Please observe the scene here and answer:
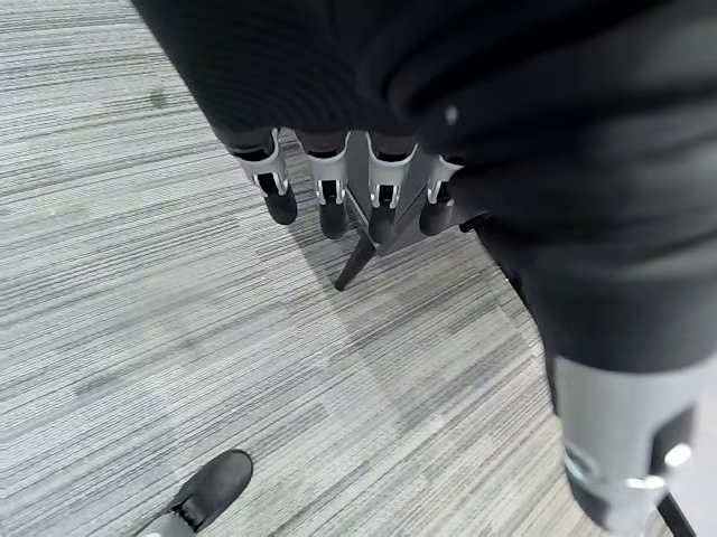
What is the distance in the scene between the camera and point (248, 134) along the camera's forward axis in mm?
92

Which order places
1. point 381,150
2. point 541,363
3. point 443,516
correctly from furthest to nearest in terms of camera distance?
1. point 541,363
2. point 443,516
3. point 381,150

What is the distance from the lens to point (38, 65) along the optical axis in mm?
611

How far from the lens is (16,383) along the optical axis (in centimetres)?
47.8

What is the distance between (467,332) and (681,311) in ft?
2.353

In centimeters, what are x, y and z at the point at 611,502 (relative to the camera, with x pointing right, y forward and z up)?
(5.9, 8.4, -5.1)

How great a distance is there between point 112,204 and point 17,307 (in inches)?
8.06

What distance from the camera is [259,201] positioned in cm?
67.1

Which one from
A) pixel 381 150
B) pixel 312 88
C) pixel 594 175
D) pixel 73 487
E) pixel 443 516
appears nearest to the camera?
pixel 594 175

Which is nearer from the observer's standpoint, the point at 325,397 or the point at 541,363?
the point at 325,397

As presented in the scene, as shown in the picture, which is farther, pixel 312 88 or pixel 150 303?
pixel 150 303

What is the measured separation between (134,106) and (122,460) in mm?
602

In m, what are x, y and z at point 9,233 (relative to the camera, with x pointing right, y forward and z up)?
(-0.546, 0.529, 0.087)

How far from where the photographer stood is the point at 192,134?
2.171ft

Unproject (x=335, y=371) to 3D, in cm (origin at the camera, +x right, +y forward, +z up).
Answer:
(-5.5, 61.8, -14.6)

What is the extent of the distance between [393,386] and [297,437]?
0.623 feet

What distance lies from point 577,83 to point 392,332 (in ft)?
2.126

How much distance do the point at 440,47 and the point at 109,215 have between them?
0.695m

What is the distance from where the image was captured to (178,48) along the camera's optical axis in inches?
2.47

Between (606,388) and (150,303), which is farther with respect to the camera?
(150,303)

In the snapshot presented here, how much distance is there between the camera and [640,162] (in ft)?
0.135

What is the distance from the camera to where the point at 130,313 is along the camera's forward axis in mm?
547

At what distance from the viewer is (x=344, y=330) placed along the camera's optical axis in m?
0.647
